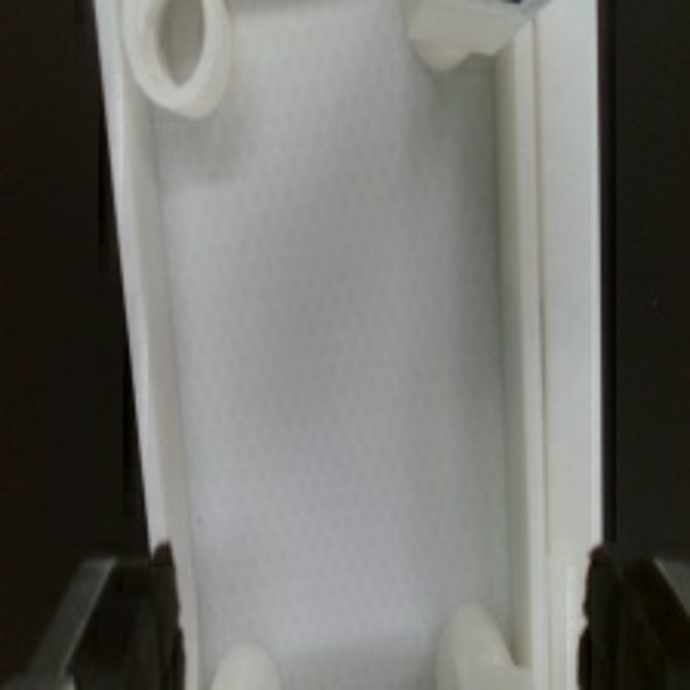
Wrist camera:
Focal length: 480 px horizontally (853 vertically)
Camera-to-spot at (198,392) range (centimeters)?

About 21.0 centimetres

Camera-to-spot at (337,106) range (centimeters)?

About 19.9 centimetres

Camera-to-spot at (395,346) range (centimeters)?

About 20.8 centimetres

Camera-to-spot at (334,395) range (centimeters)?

About 21.0 centimetres

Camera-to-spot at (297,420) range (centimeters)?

About 21.1 centimetres

